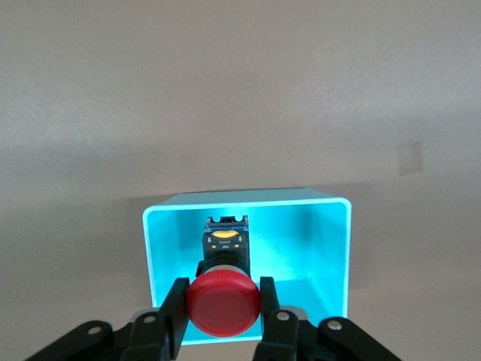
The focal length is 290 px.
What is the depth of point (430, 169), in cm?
27.5
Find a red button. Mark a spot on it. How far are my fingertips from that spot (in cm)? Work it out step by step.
Where the fingertips would meet: at (224, 293), depth: about 16.4 cm
Red button: at (222, 296), depth: about 13.6 cm
Forward = object depth - fingertip depth = 13.6 - 16.4 = -2.8 cm
Right of the fingertips: about 0.1 cm
Down from the fingertips: about -0.9 cm
Straight-line distance = sqrt(forward^2 + right^2 + down^2) = sqrt((-2.8)^2 + 0.1^2 + (-0.9)^2) = 2.9 cm
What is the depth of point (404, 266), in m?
0.29
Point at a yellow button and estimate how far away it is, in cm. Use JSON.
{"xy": [219, 233], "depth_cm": 17.1}
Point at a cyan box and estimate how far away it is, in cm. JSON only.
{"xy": [299, 226], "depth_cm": 27.6}
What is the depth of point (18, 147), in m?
0.25
